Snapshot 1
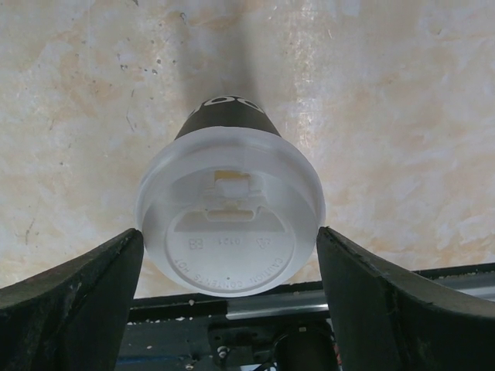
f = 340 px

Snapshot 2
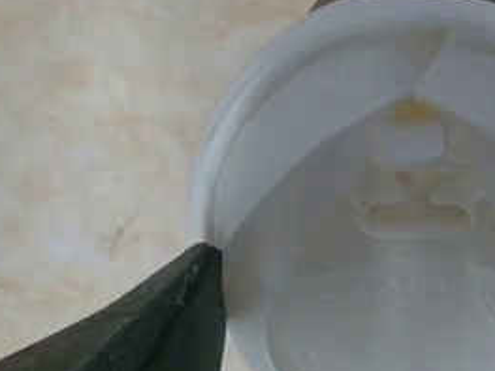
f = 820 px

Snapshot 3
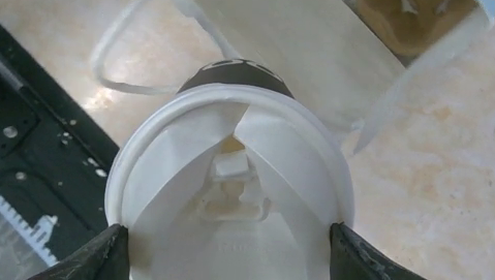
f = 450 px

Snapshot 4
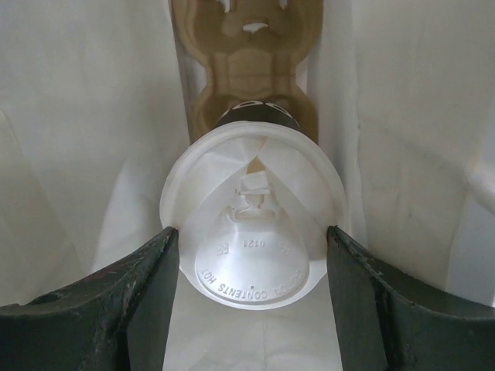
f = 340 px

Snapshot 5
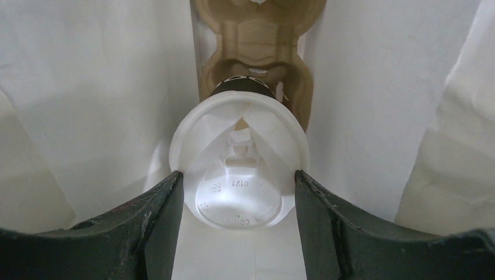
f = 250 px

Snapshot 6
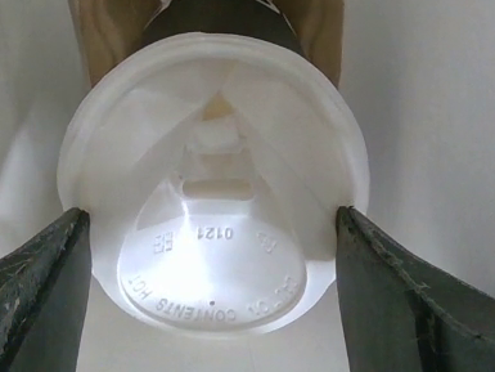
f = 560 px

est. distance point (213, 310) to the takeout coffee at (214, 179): 1.5 in
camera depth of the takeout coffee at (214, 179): 5.6 in
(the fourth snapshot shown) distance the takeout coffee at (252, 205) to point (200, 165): 1.1 in
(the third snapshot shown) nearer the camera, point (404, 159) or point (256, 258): point (256, 258)
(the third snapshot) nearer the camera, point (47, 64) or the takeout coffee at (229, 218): the takeout coffee at (229, 218)
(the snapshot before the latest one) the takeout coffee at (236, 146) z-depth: 5.6 in
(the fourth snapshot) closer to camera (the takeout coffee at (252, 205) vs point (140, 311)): point (140, 311)
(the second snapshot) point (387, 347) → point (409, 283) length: 0.5 in
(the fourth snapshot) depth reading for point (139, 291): 3.6 in
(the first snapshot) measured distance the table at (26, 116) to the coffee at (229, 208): 7.4 in
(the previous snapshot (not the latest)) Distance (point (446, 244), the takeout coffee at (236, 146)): 4.3 in
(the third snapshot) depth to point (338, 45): 19.6 in
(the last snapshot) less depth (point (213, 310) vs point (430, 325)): point (430, 325)
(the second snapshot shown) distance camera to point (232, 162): 5.7 in
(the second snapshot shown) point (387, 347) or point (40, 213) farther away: point (40, 213)
